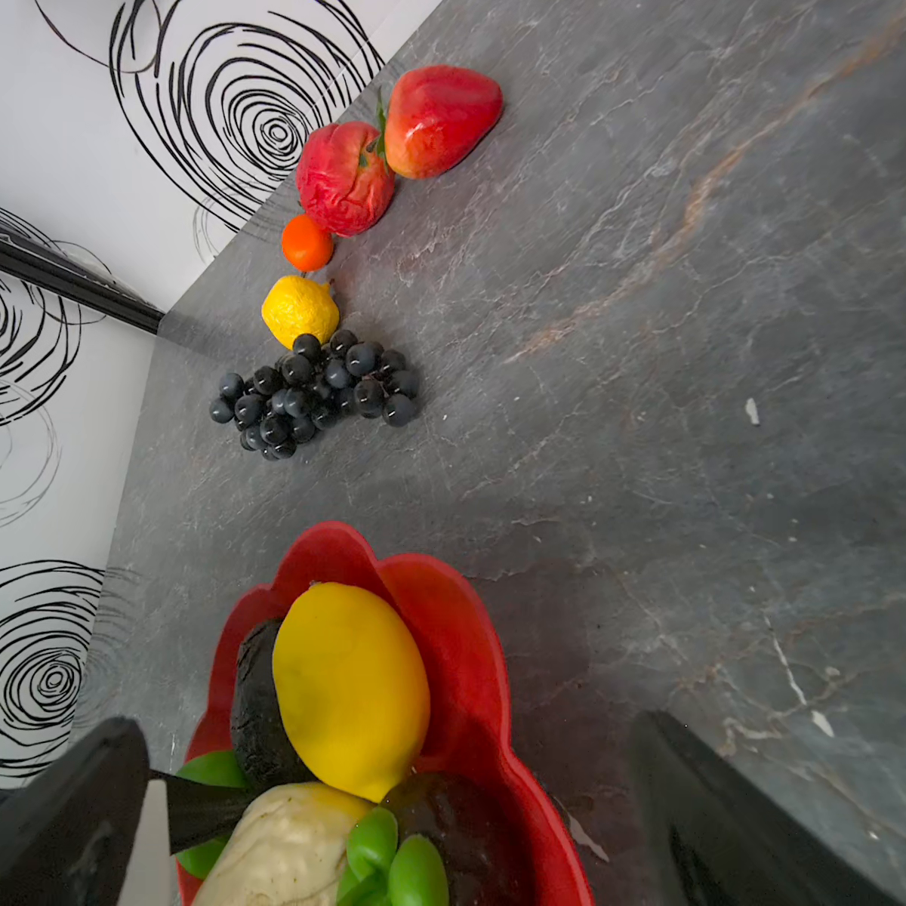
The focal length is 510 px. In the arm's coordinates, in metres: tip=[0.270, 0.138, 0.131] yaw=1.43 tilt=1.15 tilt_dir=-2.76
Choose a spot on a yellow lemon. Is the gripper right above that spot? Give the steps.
Yellow lemon: at (352, 690)
Spot straight below the gripper: (660, 730)
Error right in the picture ≈ -0.097 m
Error up in the picture ≈ 0.012 m
Picture right, in the arm's axes = (cos(yaw), sin(yaw)) = (cos(1.43), sin(1.43)) = (0.140, 0.990)
Picture up, in the arm's axes = (-sin(yaw), cos(yaw)) = (-0.990, 0.140)
Move = error right × picture right + error up × picture up = -0.097 × (0.140, 0.990) + 0.012 × (-0.990, 0.140) = (-0.025, -0.094) m
Goal = tip + move = (0.270, 0.138) + (-0.025, -0.094) = (0.245, 0.044) m
Distance to move = √((-0.025)² + (-0.094)²) = 0.097 m
Lined up (within 0.02 m)? 0.097 ≥ 0.02, so no
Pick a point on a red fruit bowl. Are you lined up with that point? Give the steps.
Red fruit bowl: at (428, 593)
Spot straight below the gripper: (660, 730)
Error right in the picture ≈ -0.066 m
Error up in the picture ≈ 0.046 m
Picture right, in the arm's axes = (cos(yaw), sin(yaw)) = (cos(1.43), sin(1.43)) = (0.140, 0.990)
Picture up, in the arm's axes = (-sin(yaw), cos(yaw)) = (-0.990, 0.140)
Move = error right × picture right + error up × picture up = -0.066 × (0.140, 0.990) + 0.046 × (-0.990, 0.140) = (-0.055, -0.059) m
Goal = tip + move = (0.270, 0.138) + (-0.055, -0.059) = (0.215, 0.079) m
Distance to move = √((-0.055)² + (-0.059)²) = 0.081 m
Lined up (within 0.02 m)? 0.081 ≥ 0.02, so no
